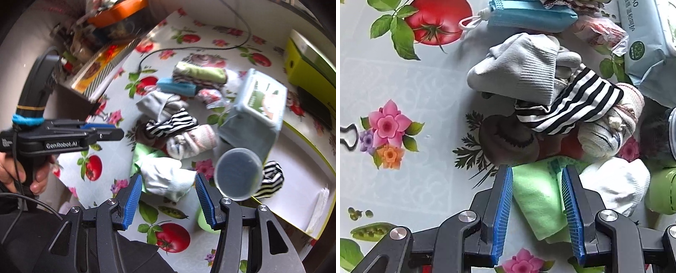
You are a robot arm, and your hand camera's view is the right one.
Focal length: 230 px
(1) Say how far the light green cloth @ column 537, row 200 is from point column 398, row 148. In cm, please.
Solution: 12.5
(2) Check: the striped sock @ column 570, row 98 nearer than 9 cm to camera? (Y/N)
Solution: N.
(3) Depth to the blue face mask pack @ column 529, row 14, please. In cm, please.
Solution: 19.1
(4) Tell me the distance from the viewpoint to the grey sock @ column 518, row 66. In cm, please.
Solution: 16.5
(5) Can you tell how far the white sock @ column 616, row 185 is from the camera, in cm?
Solution: 18.0
(6) Relative to the camera, is point column 398, row 241 farther off than point column 602, row 161? (Y/N)
Solution: N.
